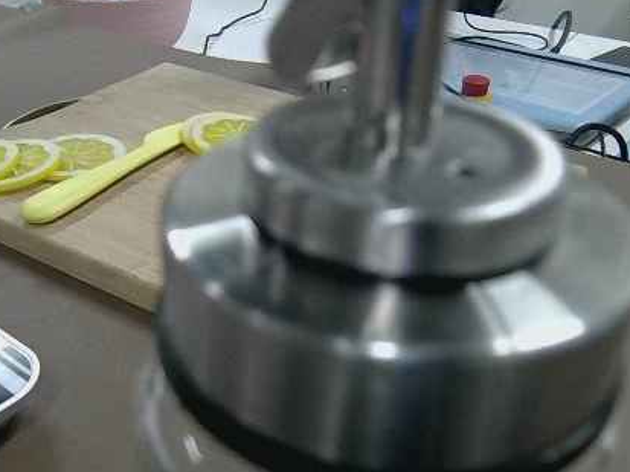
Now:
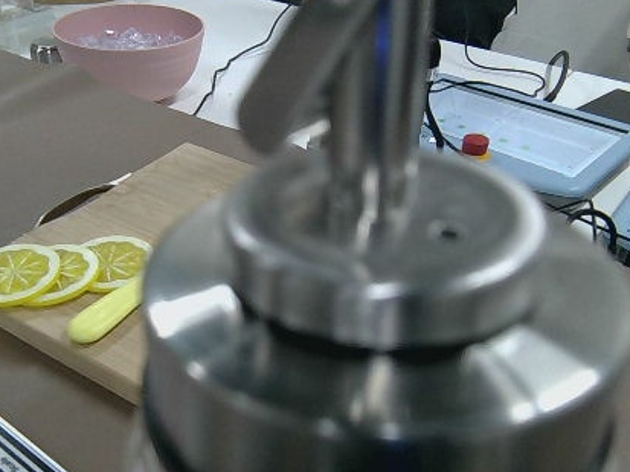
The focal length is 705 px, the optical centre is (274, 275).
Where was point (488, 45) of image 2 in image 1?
[488, 14]
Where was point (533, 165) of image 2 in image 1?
[537, 105]
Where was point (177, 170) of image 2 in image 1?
[155, 84]
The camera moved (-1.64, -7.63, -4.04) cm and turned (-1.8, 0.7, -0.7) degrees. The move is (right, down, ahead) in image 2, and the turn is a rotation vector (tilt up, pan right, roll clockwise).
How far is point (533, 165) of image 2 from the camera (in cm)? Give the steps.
Match in image 1: (537, 105)
Lens distortion: small
With the camera's turn undone = (537, 105) rotated by (1.8, -0.7, 0.7) degrees = (531, 85)
Parallax in y = 85 - 165 = -80 px
Pixels from centre = 85 - 275 = -190 px
Depth = (focal length * move down - pixels from centre * move ahead) / parallax = (705 * (-7.63) - (-190) * (-4.04)) / (-80) = (-5379.15 - 767.6) / (-80) = -6146.75 / (-80) = 76.8 cm
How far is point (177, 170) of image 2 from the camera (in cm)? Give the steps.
Match in image 1: (155, 84)
Lens distortion: small
With the camera's turn undone = (155, 84) rotated by (1.8, -0.7, 0.7) degrees = (148, 58)
Parallax in y = 58 - 170 = -112 px
Pixels from centre = 58 - 275 = -217 px
Depth = (focal length * move down - pixels from centre * move ahead) / parallax = (705 * (-7.63) - (-217) * (-4.04)) / (-112) = (-5379.15 - 876.68) / (-112) = -6255.83 / (-112) = 55.9 cm
